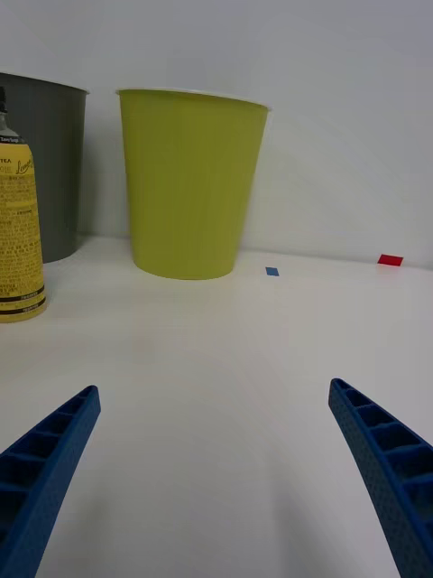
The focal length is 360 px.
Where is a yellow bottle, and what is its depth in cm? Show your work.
Position in the image: (18, 235)
Opposite edges: (23, 140), (23, 320)
Span in pixels = 320 − 140 = 180 px
Actual span ≈ 16.6 cm
Depth = focal length × actual span ÷ span in pixels = 360 × 16.6 ÷ 180 = 33.2 cm
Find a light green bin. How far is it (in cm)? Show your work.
Position in the image: (192, 181)
Opposite edges: (174, 278), (194, 92)
Span in pixels = √((194 − 174)² + (278 − 92)²) = 187 px
Actual span ≈ 23.0 cm
Depth = focal length × actual span ÷ span in pixels = 360 × 23.0 ÷ 187 = 44.3 cm
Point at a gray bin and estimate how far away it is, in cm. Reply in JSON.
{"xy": [45, 162], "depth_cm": 43.9}
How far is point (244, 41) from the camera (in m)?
0.521
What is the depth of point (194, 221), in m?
0.457
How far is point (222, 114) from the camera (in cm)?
39.7
